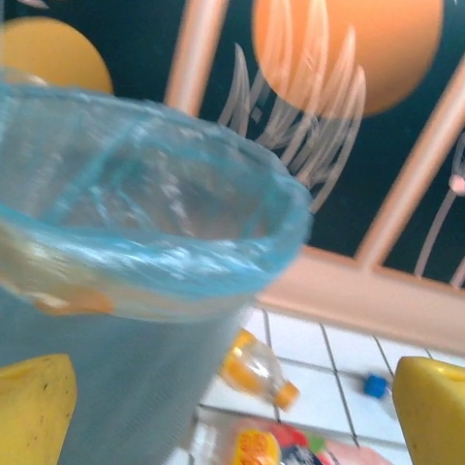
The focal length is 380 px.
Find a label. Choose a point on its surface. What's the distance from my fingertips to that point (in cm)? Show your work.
Where the fingertips would meet: at (234, 374), depth ≈ 9.4 cm
Label: at (257, 446), depth ≈ 34.7 cm
Forward = object depth - fingertip depth = 34.7 - 9.4 = 25.3 cm
Right of the fingertips ≈ 2.5 cm
Down from the fingertips ≈ 15.8 cm
Distance = sqrt(forward^2 + right^2 + down^2) = sqrt(25.3^2 + 2.5^2 + 15.8^2) = 29.9 cm
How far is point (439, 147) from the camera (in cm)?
53.5
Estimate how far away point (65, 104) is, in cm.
33.8
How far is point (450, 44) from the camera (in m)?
0.472
